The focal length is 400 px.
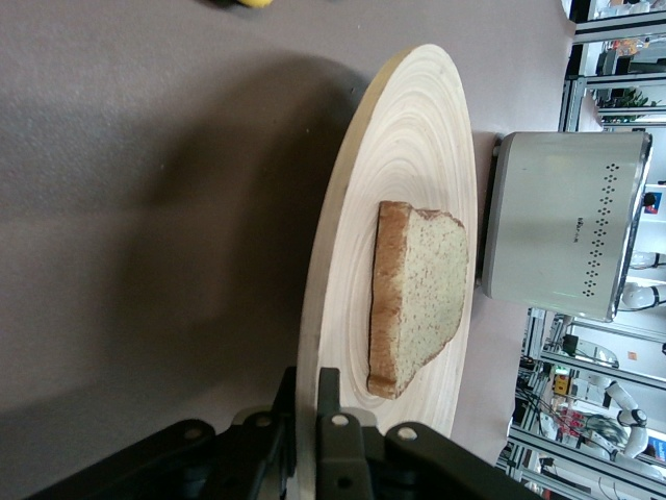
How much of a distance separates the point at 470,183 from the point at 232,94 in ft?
0.747

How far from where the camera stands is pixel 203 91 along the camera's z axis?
0.162 m

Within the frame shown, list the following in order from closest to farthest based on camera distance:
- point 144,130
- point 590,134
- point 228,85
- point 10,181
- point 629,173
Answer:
point 10,181 → point 144,130 → point 228,85 → point 629,173 → point 590,134

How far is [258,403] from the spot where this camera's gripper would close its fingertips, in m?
0.069

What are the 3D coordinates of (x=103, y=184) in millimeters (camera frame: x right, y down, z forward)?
(-79, -24, 136)

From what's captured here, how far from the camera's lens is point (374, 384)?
0.785 ft

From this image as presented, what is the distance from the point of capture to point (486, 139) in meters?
0.527

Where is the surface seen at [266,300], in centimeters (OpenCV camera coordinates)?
(-3.7, 2.4, 21.4)

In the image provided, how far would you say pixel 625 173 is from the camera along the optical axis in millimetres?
476

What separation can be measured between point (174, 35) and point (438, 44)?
0.275 metres

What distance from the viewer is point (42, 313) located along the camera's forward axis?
0.126 meters

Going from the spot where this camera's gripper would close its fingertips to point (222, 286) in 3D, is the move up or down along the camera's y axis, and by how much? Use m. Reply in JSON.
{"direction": "up", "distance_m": 0.047}

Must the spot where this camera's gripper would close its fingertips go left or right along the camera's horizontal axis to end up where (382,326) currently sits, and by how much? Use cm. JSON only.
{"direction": "right", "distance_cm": 3.7}

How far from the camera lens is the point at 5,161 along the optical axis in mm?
113

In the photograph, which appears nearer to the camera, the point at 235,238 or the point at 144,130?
the point at 144,130

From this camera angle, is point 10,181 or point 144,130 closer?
point 10,181

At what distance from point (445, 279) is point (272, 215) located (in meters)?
0.136

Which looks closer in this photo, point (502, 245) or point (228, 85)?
point (228, 85)

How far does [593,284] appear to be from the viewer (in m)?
0.513

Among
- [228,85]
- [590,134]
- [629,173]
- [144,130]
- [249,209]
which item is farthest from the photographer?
[590,134]

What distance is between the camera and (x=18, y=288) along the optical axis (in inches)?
4.72

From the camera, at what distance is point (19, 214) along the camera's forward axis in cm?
11.7

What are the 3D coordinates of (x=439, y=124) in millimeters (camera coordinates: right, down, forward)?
(67, -84, 262)

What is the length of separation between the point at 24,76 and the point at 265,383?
0.172 metres

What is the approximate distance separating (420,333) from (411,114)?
5.26 inches

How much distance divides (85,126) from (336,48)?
15.2 cm

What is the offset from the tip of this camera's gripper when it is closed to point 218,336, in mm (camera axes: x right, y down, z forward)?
(-45, -23, 25)
